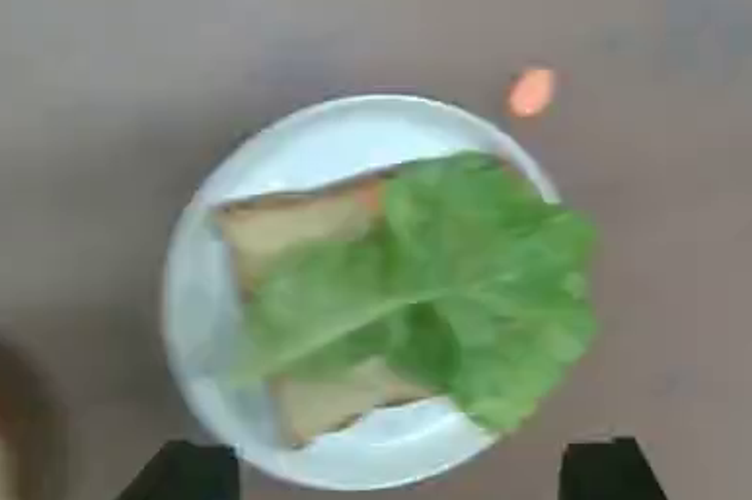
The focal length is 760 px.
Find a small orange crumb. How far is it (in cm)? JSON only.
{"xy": [530, 90], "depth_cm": 36.0}
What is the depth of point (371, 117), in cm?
33.3
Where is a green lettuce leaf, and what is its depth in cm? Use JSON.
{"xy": [431, 275], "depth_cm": 32.0}
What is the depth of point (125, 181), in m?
0.32
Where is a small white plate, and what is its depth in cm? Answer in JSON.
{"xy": [205, 329], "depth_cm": 32.3}
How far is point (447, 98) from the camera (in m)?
0.35
